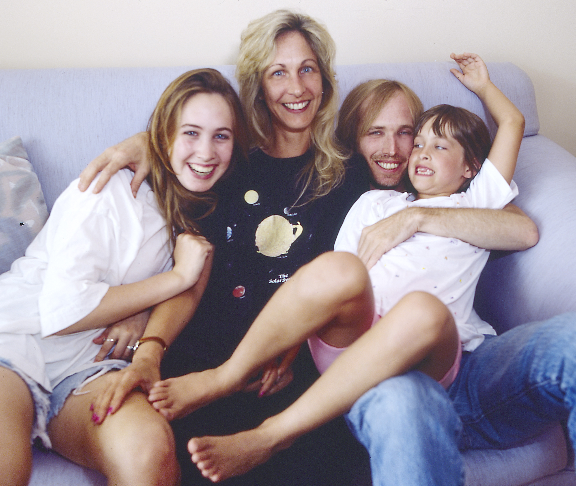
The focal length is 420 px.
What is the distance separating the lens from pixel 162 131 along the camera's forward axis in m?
1.06

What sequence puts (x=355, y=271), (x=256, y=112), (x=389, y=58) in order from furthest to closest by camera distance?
(x=389, y=58) > (x=256, y=112) > (x=355, y=271)

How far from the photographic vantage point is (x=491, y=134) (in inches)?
53.6

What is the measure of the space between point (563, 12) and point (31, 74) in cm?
188

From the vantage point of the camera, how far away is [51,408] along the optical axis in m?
0.85

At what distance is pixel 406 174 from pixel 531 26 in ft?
3.05

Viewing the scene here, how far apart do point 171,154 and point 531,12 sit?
1.48m

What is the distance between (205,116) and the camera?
40.6 inches

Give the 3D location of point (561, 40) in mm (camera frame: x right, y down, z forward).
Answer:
(1069, -792, 1653)

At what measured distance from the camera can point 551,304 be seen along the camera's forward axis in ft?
3.23

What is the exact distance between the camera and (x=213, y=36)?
1.42m

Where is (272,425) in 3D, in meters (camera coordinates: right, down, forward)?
(-0.03, 0.34, 0.79)

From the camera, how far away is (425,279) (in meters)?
1.00

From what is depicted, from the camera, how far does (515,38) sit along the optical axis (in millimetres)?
1627

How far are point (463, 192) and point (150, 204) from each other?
841mm

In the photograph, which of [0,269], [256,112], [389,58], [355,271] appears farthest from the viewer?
[389,58]

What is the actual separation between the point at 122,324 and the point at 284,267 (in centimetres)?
42

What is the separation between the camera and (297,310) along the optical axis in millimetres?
798

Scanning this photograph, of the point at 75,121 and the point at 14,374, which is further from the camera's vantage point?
the point at 75,121

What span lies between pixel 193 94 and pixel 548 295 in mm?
981

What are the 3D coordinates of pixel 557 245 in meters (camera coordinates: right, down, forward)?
(0.66, 0.01, 1.03)

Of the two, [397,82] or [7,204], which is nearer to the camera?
[7,204]
